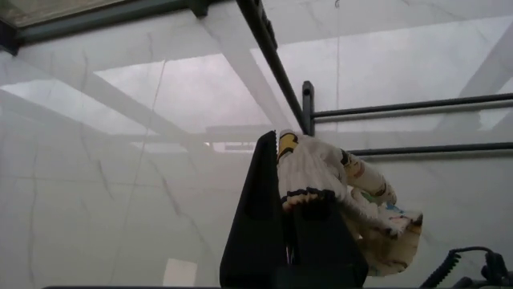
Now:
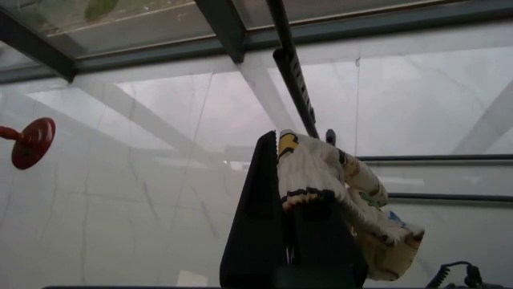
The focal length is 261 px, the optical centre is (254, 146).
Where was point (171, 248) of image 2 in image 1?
[127, 232]
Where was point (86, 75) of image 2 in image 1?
[33, 45]
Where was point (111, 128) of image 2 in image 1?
[61, 103]
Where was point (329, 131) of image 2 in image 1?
[306, 83]
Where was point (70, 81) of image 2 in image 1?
[14, 54]
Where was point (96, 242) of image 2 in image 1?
[43, 232]
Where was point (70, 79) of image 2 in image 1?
[15, 51]
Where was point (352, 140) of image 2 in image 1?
[333, 90]
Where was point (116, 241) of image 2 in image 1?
[66, 229]
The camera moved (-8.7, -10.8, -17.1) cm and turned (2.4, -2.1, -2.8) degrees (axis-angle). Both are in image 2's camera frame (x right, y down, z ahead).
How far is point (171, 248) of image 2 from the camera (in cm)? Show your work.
Same point in image 1: (127, 232)
Lens distortion: small
Without the rotation = (127, 232) rotated by (-2.4, 2.1, 2.8) degrees = (133, 237)
Shift in x = 133 - 171 = -38 px
Pixels from centre = 133 - 254 = -121 px
Depth = (focal length · move right - pixels from centre · move ahead) / shift = (261 · (-8.7) - (-121) · (-17.1)) / (-38) = (-2270.7 - 2069.1) / (-38) = -4339.8 / (-38) = 114.2 cm
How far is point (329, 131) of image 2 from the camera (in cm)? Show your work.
Same point in image 1: (306, 83)
Lens distortion: small
Without the rotation = (306, 83) rotated by (-2.4, 2.1, 2.8) degrees = (318, 97)
Shift in y = 97 - 131 = -34 px
Pixels from centre = 97 - 146 = -49 px
Depth = (focal length · move down - pixels from centre · move ahead) / shift = (261 · (-10.8) - (-49) · (-17.1)) / (-34) = (-2818.8 - 837.9) / (-34) = -3656.7 / (-34) = 107.5 cm
